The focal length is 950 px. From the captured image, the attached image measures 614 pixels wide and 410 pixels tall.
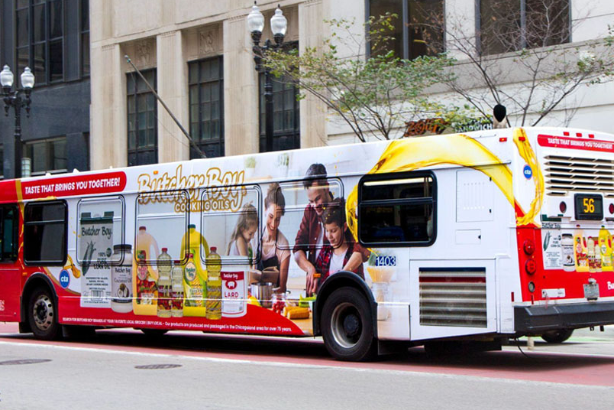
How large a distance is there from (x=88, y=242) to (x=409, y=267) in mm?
7361

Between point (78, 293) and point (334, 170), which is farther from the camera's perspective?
point (78, 293)

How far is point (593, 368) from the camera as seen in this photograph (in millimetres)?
12136

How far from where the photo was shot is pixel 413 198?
1270cm

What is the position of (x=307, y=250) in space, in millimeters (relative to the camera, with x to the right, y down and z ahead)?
(6, 667, 14008)

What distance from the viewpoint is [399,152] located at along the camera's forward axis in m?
12.9

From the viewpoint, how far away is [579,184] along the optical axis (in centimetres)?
1250

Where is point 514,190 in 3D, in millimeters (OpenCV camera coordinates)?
(2527, -172, 11637)

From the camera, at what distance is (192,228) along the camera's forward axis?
1576 centimetres

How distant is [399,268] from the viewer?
12.8m

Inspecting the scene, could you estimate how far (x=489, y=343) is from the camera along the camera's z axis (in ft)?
42.8

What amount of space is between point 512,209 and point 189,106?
24138 millimetres

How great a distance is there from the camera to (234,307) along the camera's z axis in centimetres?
1500

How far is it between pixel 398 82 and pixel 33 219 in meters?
9.09

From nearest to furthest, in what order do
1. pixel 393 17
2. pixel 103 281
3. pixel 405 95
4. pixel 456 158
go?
1. pixel 456 158
2. pixel 103 281
3. pixel 405 95
4. pixel 393 17

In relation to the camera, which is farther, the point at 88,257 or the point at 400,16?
the point at 400,16

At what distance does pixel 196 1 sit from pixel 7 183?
51.6 feet

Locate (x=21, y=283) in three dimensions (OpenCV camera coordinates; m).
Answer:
(-5.68, 1.56, 18.94)

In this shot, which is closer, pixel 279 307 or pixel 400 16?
pixel 279 307

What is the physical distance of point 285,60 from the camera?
22293 millimetres

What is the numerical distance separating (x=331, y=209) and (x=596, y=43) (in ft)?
37.1

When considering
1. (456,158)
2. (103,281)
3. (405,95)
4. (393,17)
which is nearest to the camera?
(456,158)

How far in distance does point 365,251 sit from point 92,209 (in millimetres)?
6500
